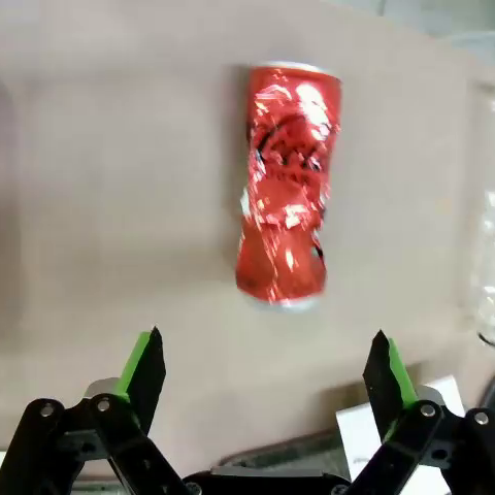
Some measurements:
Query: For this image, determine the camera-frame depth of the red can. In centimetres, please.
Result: Roughly 18.6 cm
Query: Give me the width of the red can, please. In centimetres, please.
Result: Roughly 4.2 cm
